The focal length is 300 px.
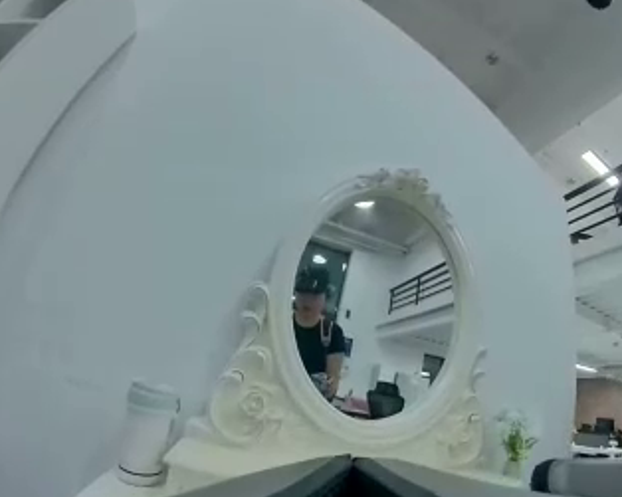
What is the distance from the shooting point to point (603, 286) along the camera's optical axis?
8.622ft

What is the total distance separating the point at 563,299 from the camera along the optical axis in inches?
36.83

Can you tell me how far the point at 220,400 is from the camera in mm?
523

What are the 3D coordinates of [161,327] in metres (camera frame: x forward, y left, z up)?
(0.601, 0.322, -0.159)

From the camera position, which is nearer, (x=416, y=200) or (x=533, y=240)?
(x=416, y=200)

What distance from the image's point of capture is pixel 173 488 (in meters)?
0.359

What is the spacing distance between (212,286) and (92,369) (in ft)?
1.032

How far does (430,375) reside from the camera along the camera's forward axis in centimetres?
68.0

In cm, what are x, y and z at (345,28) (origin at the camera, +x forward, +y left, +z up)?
(117.8, -11.9, 95.7)

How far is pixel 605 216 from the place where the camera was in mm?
2986

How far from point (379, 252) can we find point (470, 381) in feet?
1.384

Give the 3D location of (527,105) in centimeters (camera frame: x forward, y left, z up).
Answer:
(418.9, -356.4, 261.7)

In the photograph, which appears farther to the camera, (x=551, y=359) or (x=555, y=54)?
(x=555, y=54)

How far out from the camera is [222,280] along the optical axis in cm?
67.0

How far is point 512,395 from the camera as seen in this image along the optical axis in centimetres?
70.8

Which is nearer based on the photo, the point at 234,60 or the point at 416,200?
the point at 416,200

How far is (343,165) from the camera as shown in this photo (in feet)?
2.864

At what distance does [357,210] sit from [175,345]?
1.804 feet

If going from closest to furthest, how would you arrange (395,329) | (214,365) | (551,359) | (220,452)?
(220,452)
(214,365)
(395,329)
(551,359)

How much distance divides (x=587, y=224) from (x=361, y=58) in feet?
14.217

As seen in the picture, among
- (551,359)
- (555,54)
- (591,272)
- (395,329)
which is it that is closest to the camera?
(395,329)

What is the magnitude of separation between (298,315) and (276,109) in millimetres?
623

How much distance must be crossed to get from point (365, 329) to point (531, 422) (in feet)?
1.599
